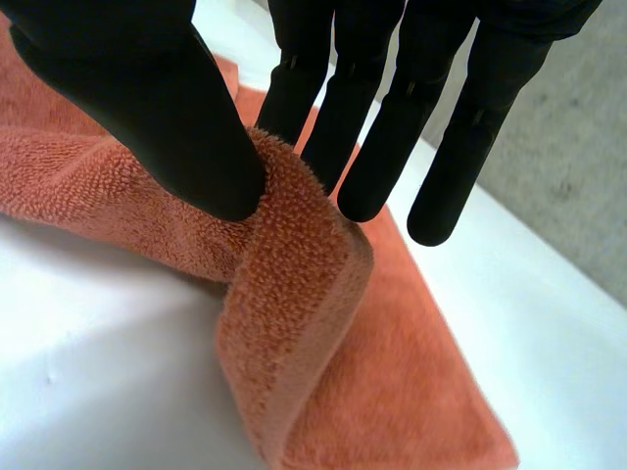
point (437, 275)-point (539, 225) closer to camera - point (437, 275)
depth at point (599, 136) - 51.2 cm
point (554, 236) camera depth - 56.2 cm
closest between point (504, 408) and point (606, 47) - point (504, 408)
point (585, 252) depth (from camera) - 53.9 cm
